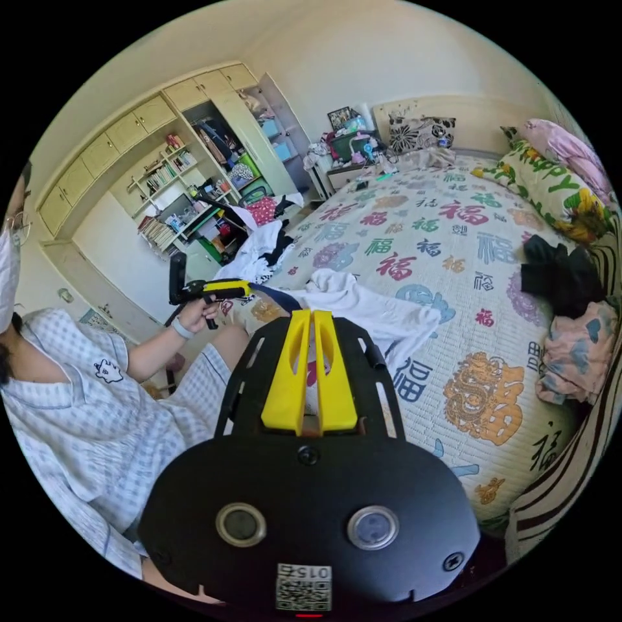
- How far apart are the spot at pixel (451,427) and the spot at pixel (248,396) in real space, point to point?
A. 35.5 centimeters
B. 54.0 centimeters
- A
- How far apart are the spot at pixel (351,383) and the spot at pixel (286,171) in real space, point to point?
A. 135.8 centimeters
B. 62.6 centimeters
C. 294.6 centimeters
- C
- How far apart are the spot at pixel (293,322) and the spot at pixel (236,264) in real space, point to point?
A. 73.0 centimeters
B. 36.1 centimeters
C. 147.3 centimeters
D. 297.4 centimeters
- A
